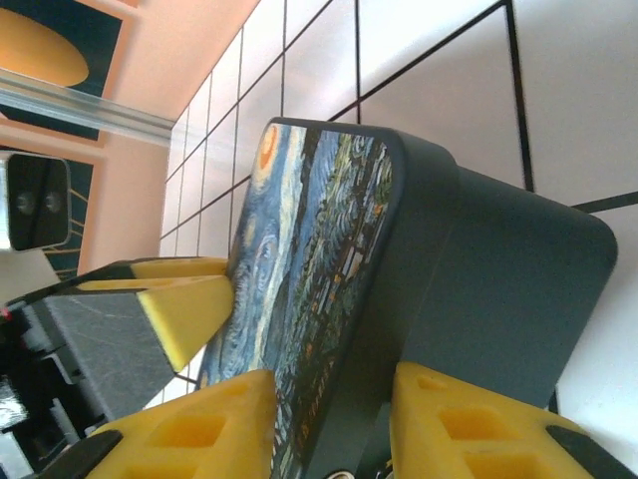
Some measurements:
1. Any idea how far the spot at pixel (404, 388) is from the box at (399, 249) in cm? A rough figure will do.
Approximately 3 cm.
2. how much behind the spot at pixel (347, 401) is the spot at pixel (193, 189)
Give it in cm. A rough figure will do.
Approximately 44 cm.
3. quick check: the spot at pixel (460, 140) or the box at (399, 249) closer to cam?
The box at (399, 249).
4. Tell me the distance from the camera to the spot at pixel (530, 34). Give it in cm. A rough figure will do.
Approximately 16 cm.
